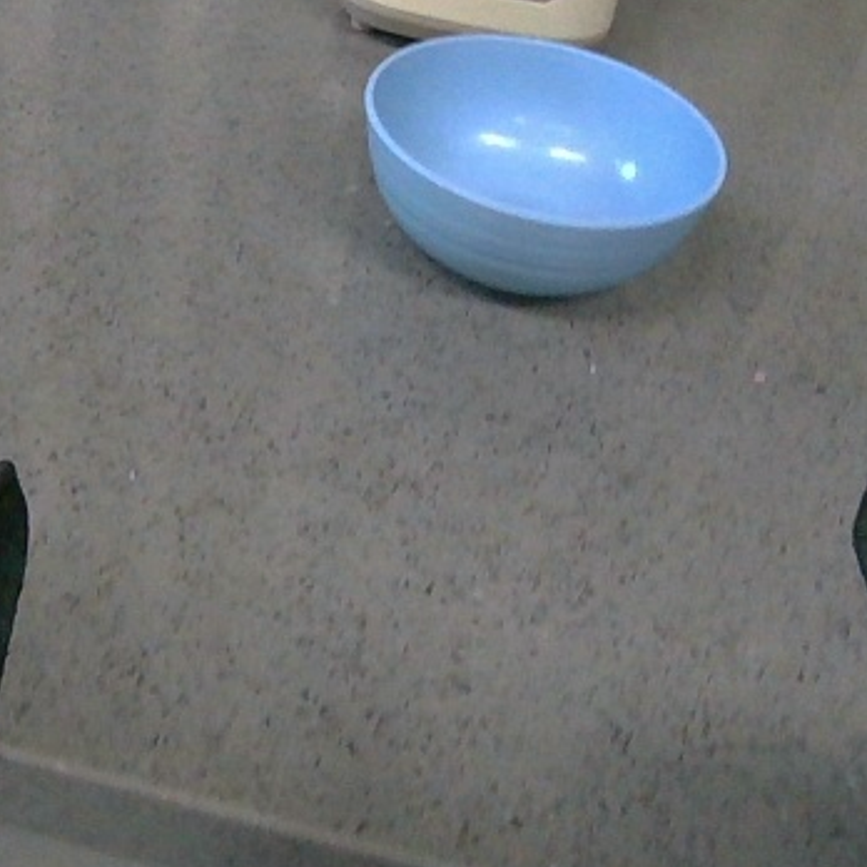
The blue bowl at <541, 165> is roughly 12.8 centimetres across.
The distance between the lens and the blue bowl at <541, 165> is 42.5 centimetres.
